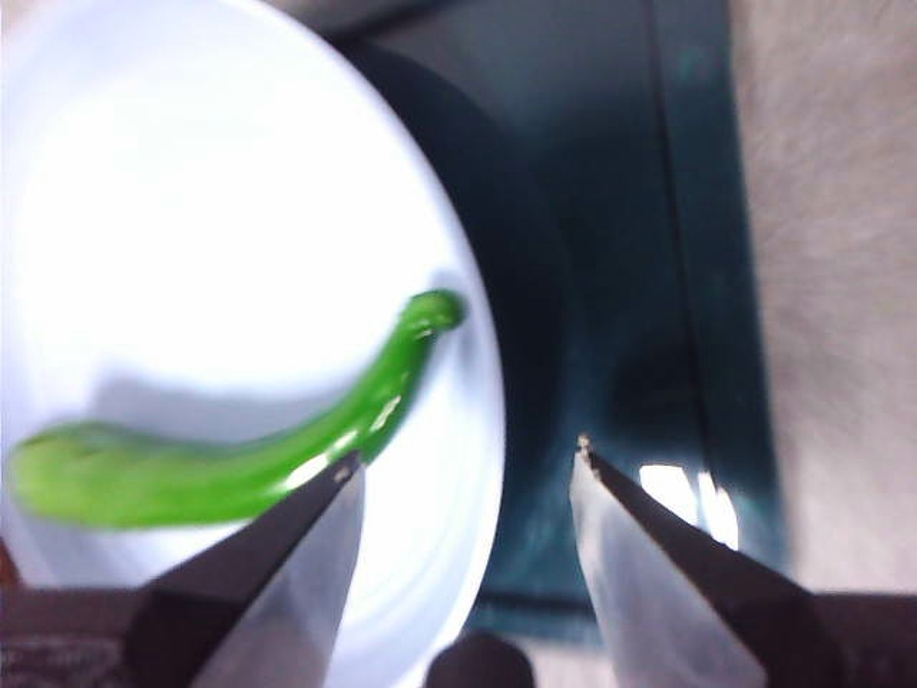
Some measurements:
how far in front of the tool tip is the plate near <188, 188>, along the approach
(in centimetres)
About 7.7 centimetres.
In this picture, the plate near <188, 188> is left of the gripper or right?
Left.
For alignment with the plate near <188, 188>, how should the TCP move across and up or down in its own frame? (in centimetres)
8.2 centimetres to the left; 4.6 centimetres up.
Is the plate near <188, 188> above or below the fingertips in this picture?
Above.
